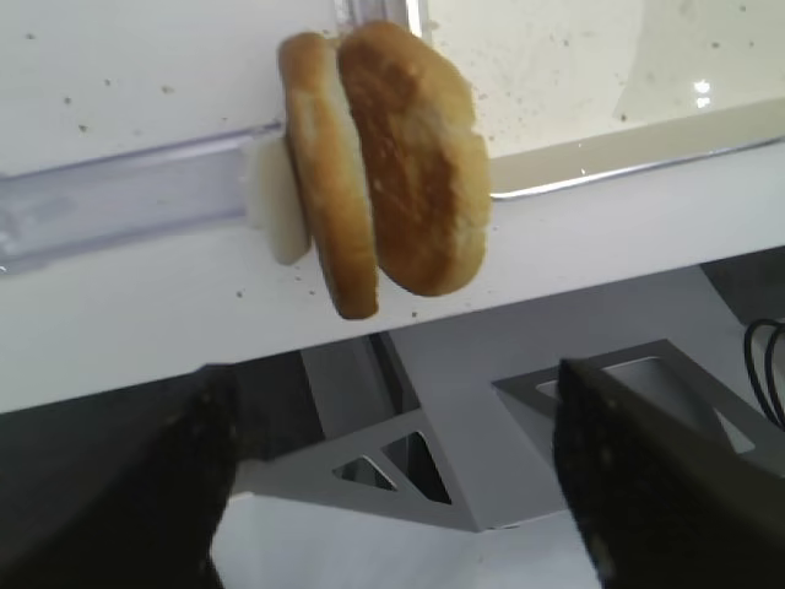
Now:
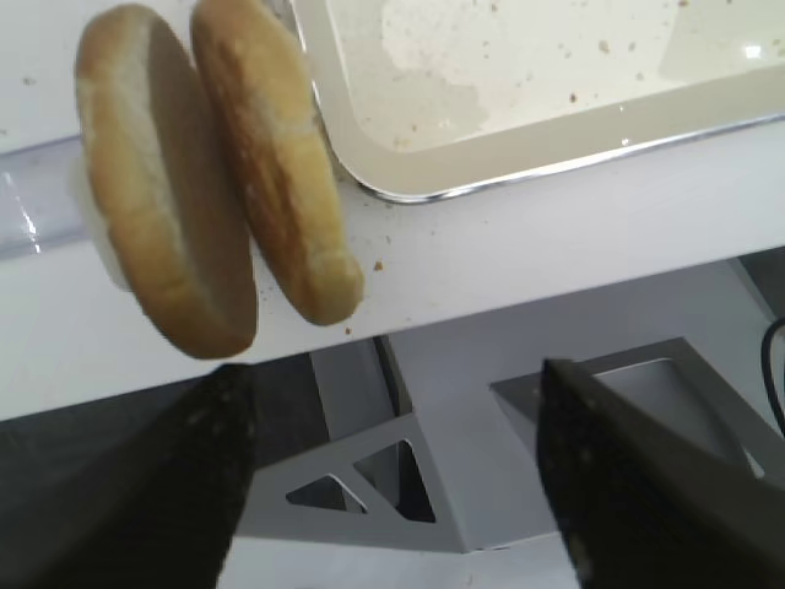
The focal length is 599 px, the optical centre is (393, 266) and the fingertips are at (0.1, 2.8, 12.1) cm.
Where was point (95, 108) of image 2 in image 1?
[315, 112]
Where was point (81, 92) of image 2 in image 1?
[298, 99]
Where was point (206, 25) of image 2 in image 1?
[375, 52]
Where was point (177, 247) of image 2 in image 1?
[368, 221]
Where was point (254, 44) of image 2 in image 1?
[427, 68]
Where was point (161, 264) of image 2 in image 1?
[358, 232]
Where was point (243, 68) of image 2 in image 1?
[418, 85]
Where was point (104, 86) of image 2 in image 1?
[320, 95]
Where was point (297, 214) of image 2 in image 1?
[455, 197]
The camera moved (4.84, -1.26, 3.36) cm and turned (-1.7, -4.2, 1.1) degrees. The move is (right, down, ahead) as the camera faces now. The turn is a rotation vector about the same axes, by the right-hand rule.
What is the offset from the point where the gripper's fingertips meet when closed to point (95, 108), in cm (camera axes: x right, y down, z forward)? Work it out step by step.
In image 1: (315, 112)
Lens distortion: small
Corrected for the turn = (315, 112) rotated by (1.7, 4.2, -1.1) degrees = (356, 95)
Shift in x = 356 - 95 = 261 px
Pixels from centre = 356 - 393 = -37 px
Depth = (focal length * move right - pixels from centre * move ahead) / shift = (599 * 4.84 - (-37) * 3.36) / 261 = (2899.16 - (-124.32)) / 261 = 3023.48 / 261 = 11.6 cm
Right of the camera = (x - centre x) * depth / focal length = (95 - 393) * 11.6 / 599 = -5.8 cm
Down from the camera = (y - centre y) * depth / focal length = (108 - 266) * 11.6 / 599 = -3.1 cm
From the fingertips = (right, down, depth) - fingertips = (-5.8, -3.1, 11.6) - (0.1, 2.8, 12.1) = (-5.9, -5.9, -0.5) cm
Between the fingers? no
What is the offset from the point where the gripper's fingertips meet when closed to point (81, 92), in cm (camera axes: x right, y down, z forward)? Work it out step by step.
In image 1: (298, 99)
Lens distortion: small
Corrected for the turn = (298, 99) rotated by (1.7, 4.2, -1.1) degrees = (339, 83)
Shift in x = 339 - 81 = 258 px
Pixels from centre = 339 - 393 = -54 px
Depth = (focal length * move right - pixels from centre * move ahead) / shift = (599 * 4.84 - (-54) * 3.36) / 258 = (2899.16 - (-181.44)) / 258 = 3080.6 / 258 = 11.9 cm
Right of the camera = (x - centre x) * depth / focal length = (81 - 393) * 11.9 / 599 = -6.2 cm
Down from the camera = (y - centre y) * depth / focal length = (92 - 266) * 11.9 / 599 = -3.5 cm
From the fingertips = (right, down, depth) - fingertips = (-6.2, -3.5, 11.9) - (0.1, 2.8, 12.1) = (-6.3, -6.3, -0.2) cm
Between the fingers? no
